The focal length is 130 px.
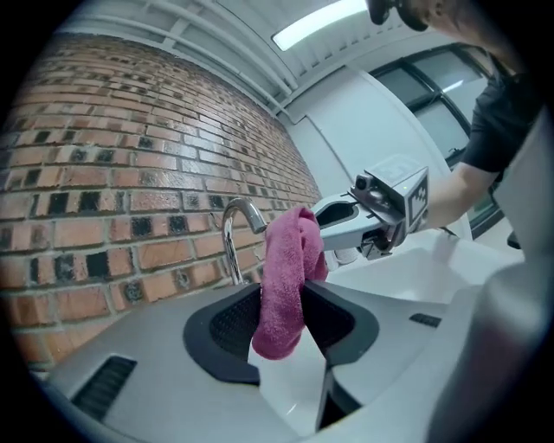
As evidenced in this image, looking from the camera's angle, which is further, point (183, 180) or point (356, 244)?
point (183, 180)

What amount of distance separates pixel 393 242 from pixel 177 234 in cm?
39.2

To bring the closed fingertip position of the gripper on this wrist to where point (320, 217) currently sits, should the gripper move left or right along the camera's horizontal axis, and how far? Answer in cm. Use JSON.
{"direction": "right", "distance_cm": 5.6}

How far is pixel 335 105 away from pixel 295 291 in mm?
2059

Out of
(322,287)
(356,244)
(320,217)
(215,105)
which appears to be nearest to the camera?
(322,287)

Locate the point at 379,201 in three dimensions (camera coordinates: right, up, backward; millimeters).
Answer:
(128, 23, -141)

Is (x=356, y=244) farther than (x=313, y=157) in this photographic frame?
No

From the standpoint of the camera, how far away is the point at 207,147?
410 millimetres

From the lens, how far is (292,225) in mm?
105

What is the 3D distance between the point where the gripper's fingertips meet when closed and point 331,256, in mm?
418

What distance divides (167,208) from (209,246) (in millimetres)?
137

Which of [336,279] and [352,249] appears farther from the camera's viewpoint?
[352,249]

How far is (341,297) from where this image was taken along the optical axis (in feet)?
0.214

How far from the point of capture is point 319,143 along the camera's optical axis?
1.451m

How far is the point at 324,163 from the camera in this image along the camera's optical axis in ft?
4.754

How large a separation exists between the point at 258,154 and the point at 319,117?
1.373 metres

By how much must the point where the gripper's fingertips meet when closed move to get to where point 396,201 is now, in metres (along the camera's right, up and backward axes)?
(0.132, 0.075, -0.012)

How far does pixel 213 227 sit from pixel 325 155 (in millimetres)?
1550

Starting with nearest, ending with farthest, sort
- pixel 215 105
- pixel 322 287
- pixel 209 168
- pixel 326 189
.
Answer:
pixel 322 287 < pixel 209 168 < pixel 215 105 < pixel 326 189

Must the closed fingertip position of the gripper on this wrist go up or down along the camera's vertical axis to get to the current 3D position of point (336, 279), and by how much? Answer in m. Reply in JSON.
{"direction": "down", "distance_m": 0.153}

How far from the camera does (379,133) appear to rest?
1.073 metres

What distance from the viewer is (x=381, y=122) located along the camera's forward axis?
3.407 ft

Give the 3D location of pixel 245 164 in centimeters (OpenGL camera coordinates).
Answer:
(-15.1, 24.9, -55.5)

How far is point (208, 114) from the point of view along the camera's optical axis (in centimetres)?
47.6

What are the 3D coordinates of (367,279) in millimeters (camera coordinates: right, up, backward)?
(272, -183, -334)

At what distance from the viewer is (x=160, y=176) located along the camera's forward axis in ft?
0.823

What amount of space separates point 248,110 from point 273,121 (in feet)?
1.809
